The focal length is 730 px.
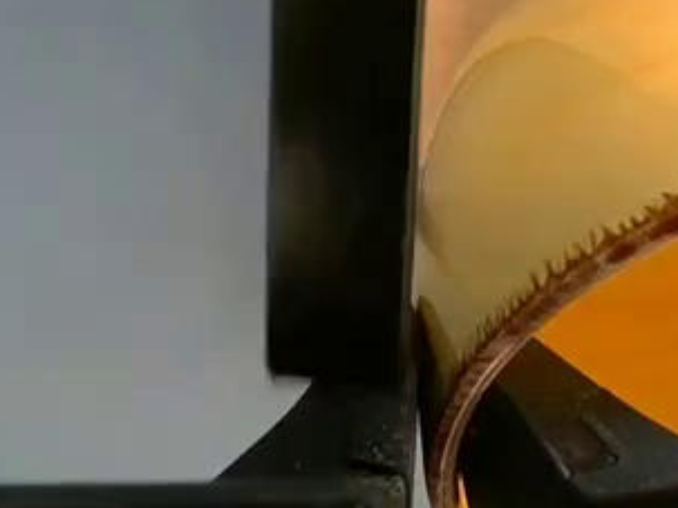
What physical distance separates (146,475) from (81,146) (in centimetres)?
11.7

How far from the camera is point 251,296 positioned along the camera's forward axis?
24.6 centimetres

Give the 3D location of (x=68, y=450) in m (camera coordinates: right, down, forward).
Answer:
(-0.095, 0.069, 0.264)

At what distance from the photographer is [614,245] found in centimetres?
6.8

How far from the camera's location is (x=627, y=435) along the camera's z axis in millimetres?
66

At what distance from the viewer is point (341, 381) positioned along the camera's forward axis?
0.076 meters

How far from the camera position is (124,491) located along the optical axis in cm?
3.7

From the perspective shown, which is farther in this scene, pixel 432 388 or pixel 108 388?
pixel 108 388

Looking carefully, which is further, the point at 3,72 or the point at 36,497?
the point at 3,72

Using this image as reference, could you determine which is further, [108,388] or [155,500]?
[108,388]

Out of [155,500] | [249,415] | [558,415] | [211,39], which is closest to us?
[155,500]

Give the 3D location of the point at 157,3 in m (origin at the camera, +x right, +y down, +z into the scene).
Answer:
(-0.057, -0.079, 0.228)

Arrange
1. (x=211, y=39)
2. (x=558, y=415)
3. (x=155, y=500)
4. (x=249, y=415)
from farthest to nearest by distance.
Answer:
(x=249, y=415) → (x=211, y=39) → (x=558, y=415) → (x=155, y=500)

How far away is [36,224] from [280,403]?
0.333ft

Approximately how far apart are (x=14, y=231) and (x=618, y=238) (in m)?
0.224

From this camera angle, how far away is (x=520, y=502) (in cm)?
7.2

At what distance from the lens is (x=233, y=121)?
23.4 cm

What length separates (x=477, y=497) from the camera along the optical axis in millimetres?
87

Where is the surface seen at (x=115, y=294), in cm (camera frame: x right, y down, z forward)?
(-7.5, 1.3, 25.0)

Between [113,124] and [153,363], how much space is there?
82 millimetres

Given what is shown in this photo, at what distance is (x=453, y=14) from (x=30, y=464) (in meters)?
0.211

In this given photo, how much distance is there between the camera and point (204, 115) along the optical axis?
234 mm
